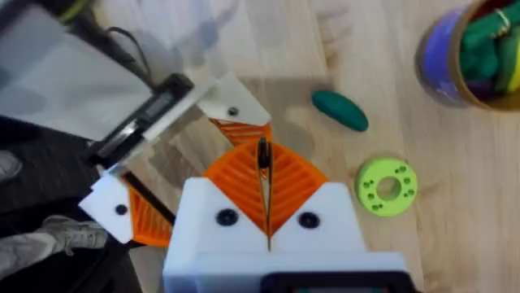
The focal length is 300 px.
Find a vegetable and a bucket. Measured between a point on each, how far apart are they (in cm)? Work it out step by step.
Vegetable: at (339, 110), depth ≈ 40.2 cm
Bucket: at (443, 57), depth ≈ 35.0 cm
Difference across the image ≈ 12.3 cm
Depth difference = 40.2 - 35.0 = 5.2 cm
Total distance = √(difference across the image² + depth difference²) = √(12.3² + 5.2²) = 13.4 cm
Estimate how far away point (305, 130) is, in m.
0.436
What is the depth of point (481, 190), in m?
0.465
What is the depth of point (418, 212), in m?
0.468
